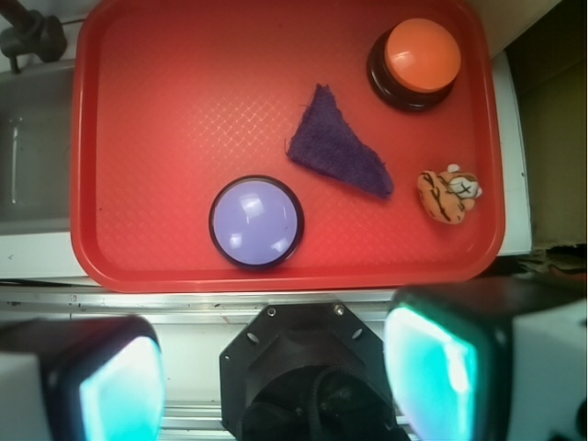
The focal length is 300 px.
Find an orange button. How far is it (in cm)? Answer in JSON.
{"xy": [424, 57], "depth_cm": 26.2}
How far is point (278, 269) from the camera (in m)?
0.29
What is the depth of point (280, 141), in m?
0.29
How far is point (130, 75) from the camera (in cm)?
29.0
